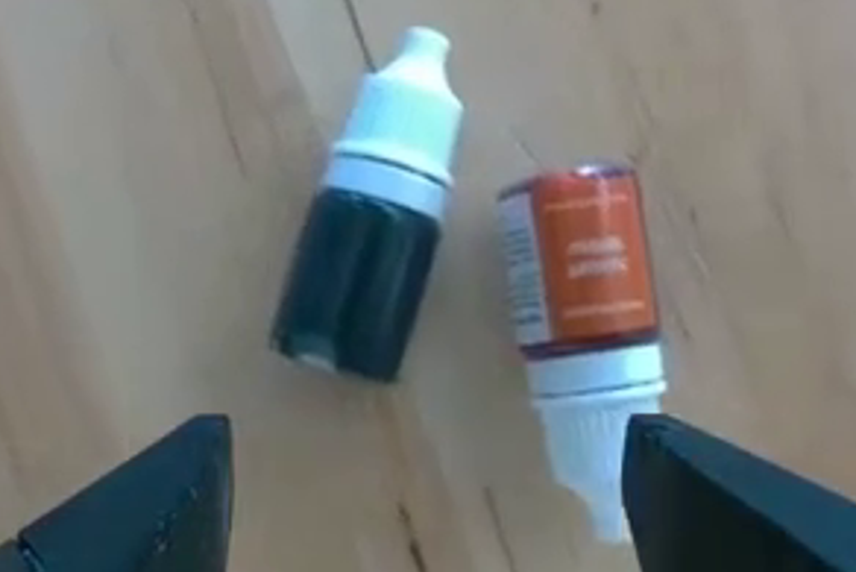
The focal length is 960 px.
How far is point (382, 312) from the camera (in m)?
0.12
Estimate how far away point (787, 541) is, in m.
0.07
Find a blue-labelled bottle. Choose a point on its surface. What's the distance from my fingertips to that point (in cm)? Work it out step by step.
Where the fingertips would meet: pixel (454, 468), depth ~ 10.9 cm
Blue-labelled bottle: pixel (373, 221), depth ~ 12.5 cm
Forward = object depth - fingertip depth = 12.5 - 10.9 = 1.6 cm
Right of the fingertips ~ -0.9 cm
Down from the fingertips ~ -3.0 cm
Straight-line distance = sqrt(forward**2 + right**2 + down**2) = sqrt(1.6**2 + (-0.9)**2 + (-3.0)**2) = 3.5 cm
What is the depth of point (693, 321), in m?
0.13
